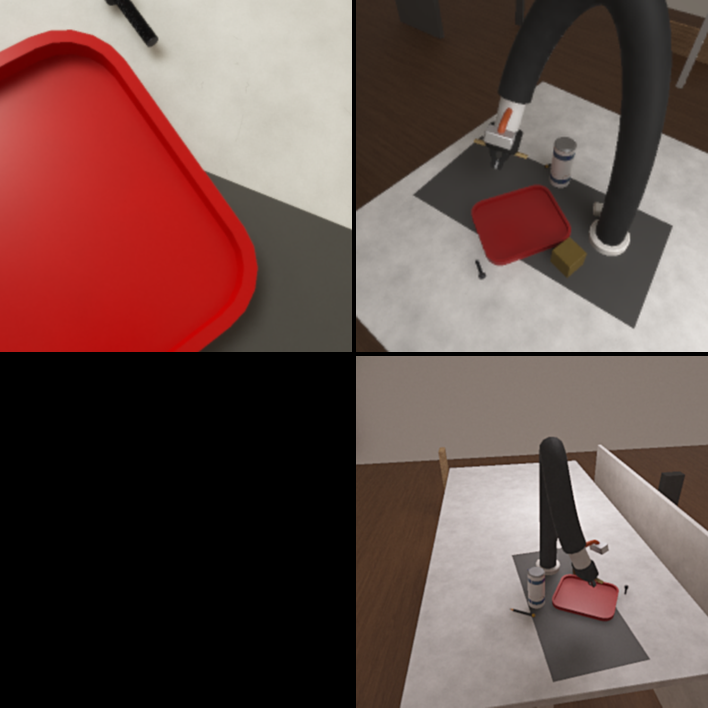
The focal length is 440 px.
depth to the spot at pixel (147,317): 0.210 metres
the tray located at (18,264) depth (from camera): 0.209 metres
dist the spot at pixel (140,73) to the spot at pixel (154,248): 0.096 metres
